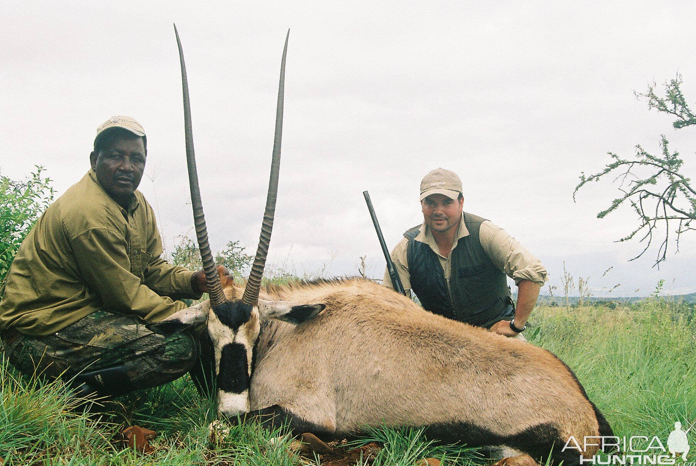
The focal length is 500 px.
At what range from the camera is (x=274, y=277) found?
9156mm

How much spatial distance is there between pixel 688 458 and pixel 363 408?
2.57 m

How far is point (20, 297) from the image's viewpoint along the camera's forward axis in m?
3.92

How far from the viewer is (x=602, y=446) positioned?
358 centimetres

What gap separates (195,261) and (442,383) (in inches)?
231

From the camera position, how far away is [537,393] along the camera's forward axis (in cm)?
354

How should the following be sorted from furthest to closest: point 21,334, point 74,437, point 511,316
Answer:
1. point 511,316
2. point 21,334
3. point 74,437

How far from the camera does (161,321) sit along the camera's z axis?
4.06 meters

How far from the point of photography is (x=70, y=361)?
398 cm

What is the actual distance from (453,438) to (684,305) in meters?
8.48

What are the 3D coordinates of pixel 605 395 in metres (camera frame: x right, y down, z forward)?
(2.70, 1.70, 5.29)

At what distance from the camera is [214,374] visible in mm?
4486

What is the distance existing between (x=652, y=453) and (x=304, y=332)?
2913 mm

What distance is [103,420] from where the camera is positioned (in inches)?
162

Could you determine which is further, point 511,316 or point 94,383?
point 511,316

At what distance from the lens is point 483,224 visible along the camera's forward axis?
19.4 ft

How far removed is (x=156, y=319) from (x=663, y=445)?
439 cm

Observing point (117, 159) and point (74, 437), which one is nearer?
point (74, 437)

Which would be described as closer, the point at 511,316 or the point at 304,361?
the point at 304,361

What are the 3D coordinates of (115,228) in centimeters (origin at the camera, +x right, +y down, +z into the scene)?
(-189, -4, 411)

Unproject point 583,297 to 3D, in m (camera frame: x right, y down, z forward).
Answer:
(4.45, 1.23, 9.54)

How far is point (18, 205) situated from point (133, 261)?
231 centimetres

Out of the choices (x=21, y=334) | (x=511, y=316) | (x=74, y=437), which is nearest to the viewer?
(x=74, y=437)
